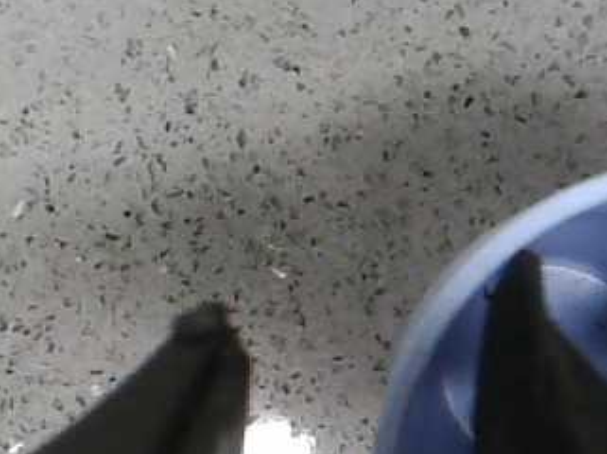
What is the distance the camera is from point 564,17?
0.206m

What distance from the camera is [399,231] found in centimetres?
20.9

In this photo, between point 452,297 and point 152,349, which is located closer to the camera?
point 452,297

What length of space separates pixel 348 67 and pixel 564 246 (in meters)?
0.063

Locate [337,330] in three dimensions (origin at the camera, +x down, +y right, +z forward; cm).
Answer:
(2.3, 0.8, 21.0)

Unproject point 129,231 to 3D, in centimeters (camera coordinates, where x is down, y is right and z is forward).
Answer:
(0.1, -3.9, 21.4)

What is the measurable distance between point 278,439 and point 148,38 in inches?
3.75

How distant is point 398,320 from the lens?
20.9 centimetres

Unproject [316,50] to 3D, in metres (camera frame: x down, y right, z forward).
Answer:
(-0.041, 0.003, 0.211)

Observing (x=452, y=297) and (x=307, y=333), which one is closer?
(x=452, y=297)

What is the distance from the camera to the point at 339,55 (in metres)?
0.211

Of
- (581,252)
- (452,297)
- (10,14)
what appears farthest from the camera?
(10,14)

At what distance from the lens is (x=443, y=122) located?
0.208m

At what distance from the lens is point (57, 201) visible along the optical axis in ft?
0.708

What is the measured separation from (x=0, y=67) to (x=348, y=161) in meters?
0.082

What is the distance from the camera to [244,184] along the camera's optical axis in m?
0.212

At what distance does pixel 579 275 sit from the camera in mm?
204

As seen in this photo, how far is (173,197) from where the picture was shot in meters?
0.214

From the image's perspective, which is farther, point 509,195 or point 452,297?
point 509,195

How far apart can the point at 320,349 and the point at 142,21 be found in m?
0.085

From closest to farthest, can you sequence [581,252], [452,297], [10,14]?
1. [452,297]
2. [581,252]
3. [10,14]

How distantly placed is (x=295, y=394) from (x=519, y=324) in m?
0.105
